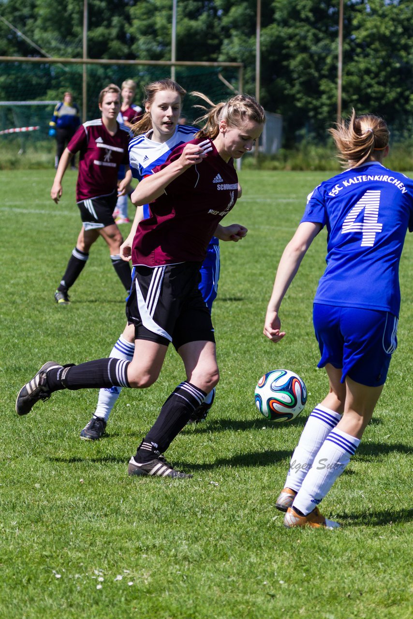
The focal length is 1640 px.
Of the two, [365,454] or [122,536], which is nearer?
[122,536]

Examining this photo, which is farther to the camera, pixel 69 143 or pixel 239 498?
pixel 69 143

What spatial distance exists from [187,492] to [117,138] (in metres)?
10.3

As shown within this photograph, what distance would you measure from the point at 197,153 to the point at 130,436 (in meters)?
3.06

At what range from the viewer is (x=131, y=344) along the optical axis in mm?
10094

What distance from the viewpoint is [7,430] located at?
10516 millimetres

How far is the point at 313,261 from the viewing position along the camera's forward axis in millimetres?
24875

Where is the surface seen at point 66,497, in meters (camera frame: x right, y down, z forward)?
(-0.72, 0.96, 8.36)

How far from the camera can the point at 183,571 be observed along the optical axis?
671cm

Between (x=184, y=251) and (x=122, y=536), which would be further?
(x=184, y=251)

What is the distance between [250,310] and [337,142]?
10947 millimetres

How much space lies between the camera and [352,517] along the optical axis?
8.09 meters

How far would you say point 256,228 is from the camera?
32.0 meters

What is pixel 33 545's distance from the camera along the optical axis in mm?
7184

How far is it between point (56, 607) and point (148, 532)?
4.60ft

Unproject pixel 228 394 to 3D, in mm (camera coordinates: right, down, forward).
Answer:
(163, 644, 12422)

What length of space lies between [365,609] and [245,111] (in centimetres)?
301

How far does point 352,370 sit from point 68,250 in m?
18.8

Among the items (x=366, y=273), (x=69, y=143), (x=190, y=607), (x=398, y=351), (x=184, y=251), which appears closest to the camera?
(x=190, y=607)

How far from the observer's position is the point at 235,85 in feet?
230

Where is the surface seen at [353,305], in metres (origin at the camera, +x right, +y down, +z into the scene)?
(0.65, -0.02, 7.21)

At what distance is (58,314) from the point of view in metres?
17.7

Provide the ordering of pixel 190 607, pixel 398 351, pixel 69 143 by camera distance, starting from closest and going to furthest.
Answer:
pixel 190 607, pixel 398 351, pixel 69 143
